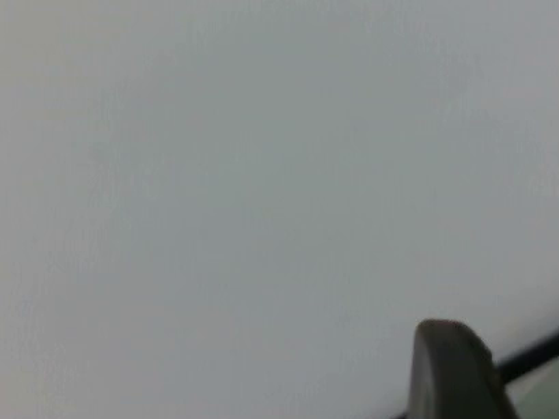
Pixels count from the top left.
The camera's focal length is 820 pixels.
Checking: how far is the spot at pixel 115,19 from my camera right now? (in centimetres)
22 cm
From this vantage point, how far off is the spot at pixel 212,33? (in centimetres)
22 cm
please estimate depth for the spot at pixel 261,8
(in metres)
0.22 m
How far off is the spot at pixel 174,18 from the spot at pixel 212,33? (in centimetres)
1 cm
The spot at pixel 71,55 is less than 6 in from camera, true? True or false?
False
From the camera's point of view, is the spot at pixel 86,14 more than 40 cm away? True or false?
False
